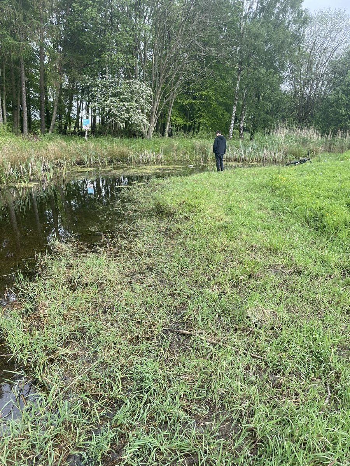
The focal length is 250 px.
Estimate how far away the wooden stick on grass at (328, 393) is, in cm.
159.8
